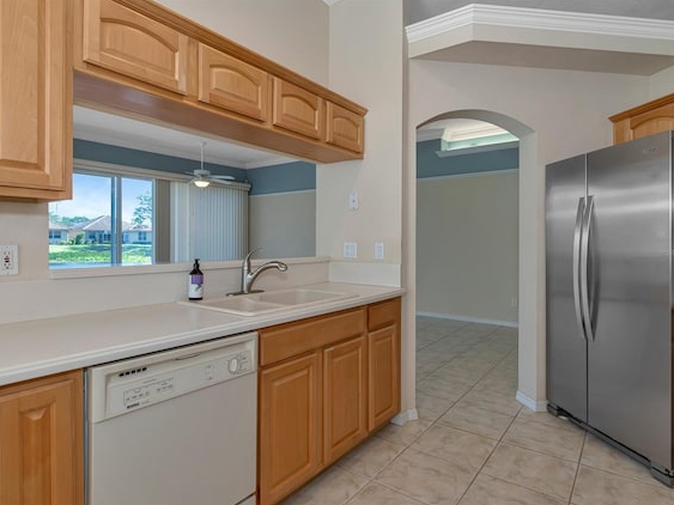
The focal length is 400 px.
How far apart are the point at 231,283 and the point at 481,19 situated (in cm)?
228

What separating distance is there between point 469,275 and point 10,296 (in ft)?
18.7

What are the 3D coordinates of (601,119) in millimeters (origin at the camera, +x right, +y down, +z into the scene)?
(1997, -1009, 3057)

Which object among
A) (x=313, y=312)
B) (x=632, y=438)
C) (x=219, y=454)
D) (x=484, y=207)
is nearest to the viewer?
(x=219, y=454)

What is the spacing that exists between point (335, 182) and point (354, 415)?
5.43ft

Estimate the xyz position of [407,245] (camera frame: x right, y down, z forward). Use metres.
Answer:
(0.50, -0.05, 2.81)

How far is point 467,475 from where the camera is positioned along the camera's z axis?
214cm

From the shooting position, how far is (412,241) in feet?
9.33

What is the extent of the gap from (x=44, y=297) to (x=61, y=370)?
0.63 meters

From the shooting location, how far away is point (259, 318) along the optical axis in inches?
64.1

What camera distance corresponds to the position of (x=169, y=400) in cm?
132

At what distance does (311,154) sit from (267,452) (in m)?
1.88

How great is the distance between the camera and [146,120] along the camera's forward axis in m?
1.94

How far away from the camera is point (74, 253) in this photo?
317 centimetres

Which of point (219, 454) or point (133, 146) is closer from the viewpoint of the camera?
point (219, 454)

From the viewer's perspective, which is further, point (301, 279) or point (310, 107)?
point (301, 279)

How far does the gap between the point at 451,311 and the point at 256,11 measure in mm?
5070

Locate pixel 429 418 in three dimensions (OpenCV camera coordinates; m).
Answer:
(0.65, 1.18, 2.84)

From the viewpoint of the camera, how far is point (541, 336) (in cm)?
301

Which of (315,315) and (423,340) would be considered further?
(423,340)

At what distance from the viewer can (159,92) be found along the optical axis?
1597 mm

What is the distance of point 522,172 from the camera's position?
10.5 feet

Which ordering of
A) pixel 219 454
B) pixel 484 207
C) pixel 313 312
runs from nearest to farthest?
pixel 219 454 → pixel 313 312 → pixel 484 207
